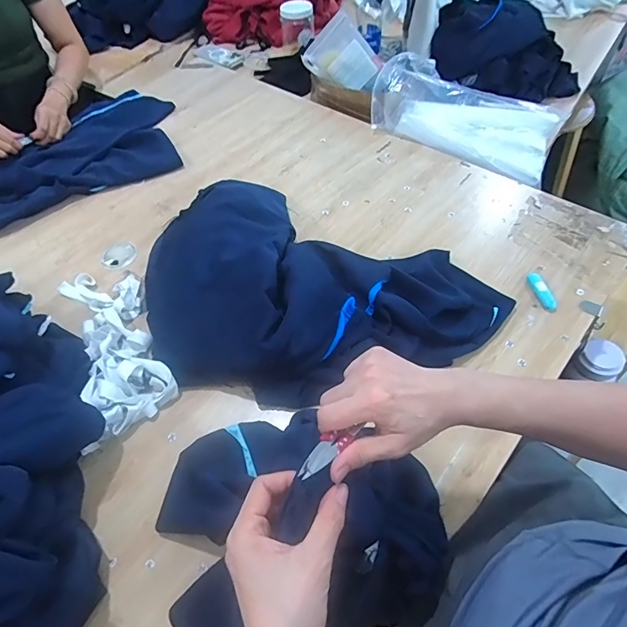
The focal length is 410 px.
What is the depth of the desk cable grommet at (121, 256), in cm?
76.2
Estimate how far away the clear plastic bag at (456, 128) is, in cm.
88.6
